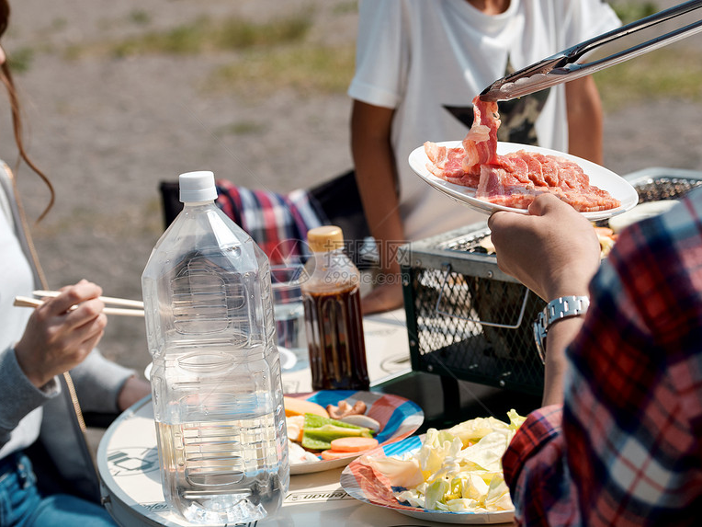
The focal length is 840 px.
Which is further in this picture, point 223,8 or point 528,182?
point 223,8

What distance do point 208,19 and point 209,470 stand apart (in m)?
11.1

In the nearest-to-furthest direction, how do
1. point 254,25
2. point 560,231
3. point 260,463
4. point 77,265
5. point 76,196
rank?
point 560,231 → point 260,463 → point 77,265 → point 76,196 → point 254,25

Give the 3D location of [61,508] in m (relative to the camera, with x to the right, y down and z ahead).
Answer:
(-0.56, 0.47, 1.61)

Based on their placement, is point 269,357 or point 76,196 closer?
point 269,357

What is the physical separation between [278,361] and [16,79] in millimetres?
8842

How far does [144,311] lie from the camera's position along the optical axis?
1.23 metres

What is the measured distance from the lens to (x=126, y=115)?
28.2 feet

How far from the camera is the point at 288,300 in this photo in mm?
1686

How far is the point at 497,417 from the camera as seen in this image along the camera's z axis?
4.58ft

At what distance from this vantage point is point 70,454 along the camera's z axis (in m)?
1.72

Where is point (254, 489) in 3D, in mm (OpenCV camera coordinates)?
(-126, 297, 1101)

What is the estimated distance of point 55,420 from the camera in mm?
1724

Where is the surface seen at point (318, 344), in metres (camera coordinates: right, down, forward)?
(-0.06, 0.14, 1.44)

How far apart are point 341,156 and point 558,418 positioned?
6.38m

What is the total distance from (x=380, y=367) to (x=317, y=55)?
8636mm

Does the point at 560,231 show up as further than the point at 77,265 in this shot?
No

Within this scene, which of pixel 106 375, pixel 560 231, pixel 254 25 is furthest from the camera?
pixel 254 25

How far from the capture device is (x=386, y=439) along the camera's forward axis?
4.12 feet

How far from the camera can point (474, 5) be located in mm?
2064

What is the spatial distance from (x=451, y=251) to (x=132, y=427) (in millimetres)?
611

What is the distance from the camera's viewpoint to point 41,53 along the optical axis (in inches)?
421

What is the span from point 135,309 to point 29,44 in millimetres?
10920
